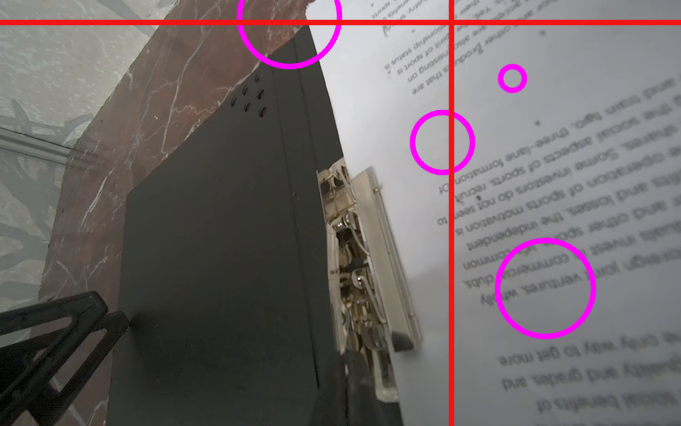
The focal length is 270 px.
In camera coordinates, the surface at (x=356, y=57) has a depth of 14.5 cm.
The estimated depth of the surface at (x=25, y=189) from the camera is 55.1 cm.
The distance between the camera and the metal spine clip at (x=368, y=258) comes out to 11.5 cm.
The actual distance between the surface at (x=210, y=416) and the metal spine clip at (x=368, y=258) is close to 13.3 cm.
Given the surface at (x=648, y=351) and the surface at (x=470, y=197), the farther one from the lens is the surface at (x=470, y=197).
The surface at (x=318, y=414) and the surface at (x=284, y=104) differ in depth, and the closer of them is the surface at (x=318, y=414).
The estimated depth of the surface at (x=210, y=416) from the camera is 15.9 cm.
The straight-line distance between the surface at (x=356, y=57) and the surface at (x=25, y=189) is 75.7 cm.
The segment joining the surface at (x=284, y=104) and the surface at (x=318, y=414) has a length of 15.8 cm.
